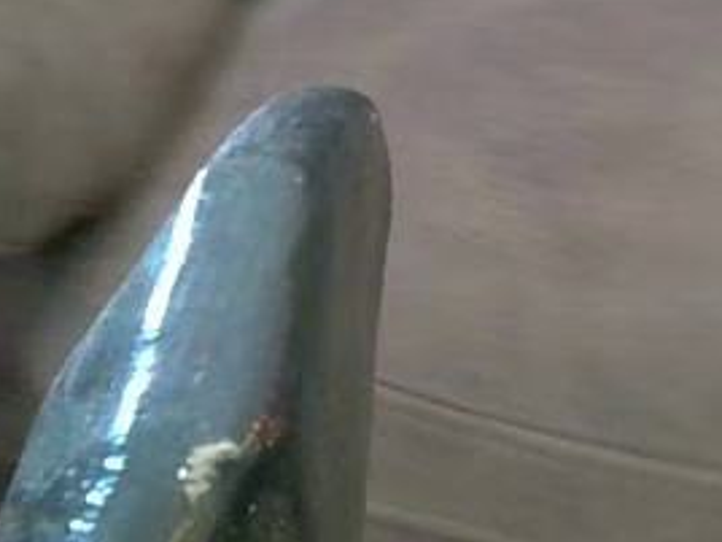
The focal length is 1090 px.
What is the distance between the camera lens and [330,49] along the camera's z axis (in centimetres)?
37.6

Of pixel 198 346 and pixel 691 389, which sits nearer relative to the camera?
pixel 198 346

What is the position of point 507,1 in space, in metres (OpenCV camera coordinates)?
(0.051, -0.095, 0.370)

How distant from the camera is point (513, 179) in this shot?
325mm

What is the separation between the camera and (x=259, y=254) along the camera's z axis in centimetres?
6.6

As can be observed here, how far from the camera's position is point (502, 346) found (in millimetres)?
312

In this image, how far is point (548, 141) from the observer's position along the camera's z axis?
32.8 cm

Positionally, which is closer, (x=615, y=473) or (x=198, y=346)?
(x=198, y=346)

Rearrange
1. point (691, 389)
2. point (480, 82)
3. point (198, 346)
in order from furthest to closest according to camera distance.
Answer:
1. point (480, 82)
2. point (691, 389)
3. point (198, 346)

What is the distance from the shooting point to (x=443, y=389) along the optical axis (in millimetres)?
317

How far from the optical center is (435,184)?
330mm

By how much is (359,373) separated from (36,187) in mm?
262

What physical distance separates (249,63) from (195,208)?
1.055 feet

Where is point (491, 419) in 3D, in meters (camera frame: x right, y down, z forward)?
(0.037, 0.042, 0.314)

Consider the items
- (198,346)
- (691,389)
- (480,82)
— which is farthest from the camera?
(480,82)

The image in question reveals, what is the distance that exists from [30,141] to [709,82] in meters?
0.203

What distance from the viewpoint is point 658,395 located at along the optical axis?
29.9 centimetres

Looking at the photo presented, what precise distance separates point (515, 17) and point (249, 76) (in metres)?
0.095

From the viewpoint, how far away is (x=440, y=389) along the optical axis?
0.317 m

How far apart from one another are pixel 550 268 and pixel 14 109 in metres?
0.156

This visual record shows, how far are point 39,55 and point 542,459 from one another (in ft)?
0.598

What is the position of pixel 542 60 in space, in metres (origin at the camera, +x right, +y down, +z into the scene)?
(0.059, -0.069, 0.347)
